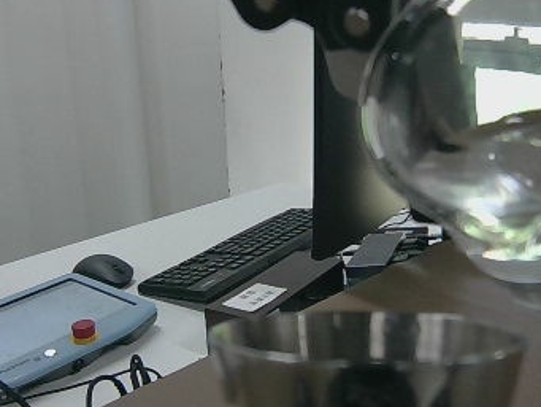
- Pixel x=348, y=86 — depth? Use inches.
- Depth: 5.7 inches.
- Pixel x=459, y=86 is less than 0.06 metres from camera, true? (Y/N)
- N
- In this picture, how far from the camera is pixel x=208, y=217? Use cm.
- About 152.9 centimetres from the camera.
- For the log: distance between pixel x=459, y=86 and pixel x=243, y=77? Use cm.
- approx 231.1 centimetres
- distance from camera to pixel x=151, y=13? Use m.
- 2.464 metres from the camera.
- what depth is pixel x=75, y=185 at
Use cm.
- Somewhere near 285.1 centimetres.
